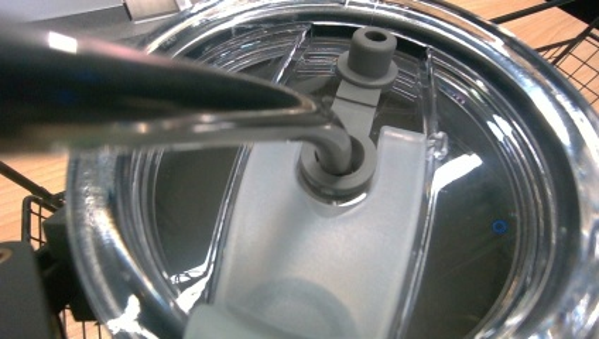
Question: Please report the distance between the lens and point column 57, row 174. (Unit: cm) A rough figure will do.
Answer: 24 cm

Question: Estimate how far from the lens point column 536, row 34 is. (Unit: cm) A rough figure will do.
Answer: 36 cm

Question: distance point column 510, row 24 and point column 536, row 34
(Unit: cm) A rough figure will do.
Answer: 3 cm

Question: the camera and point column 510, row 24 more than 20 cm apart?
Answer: yes

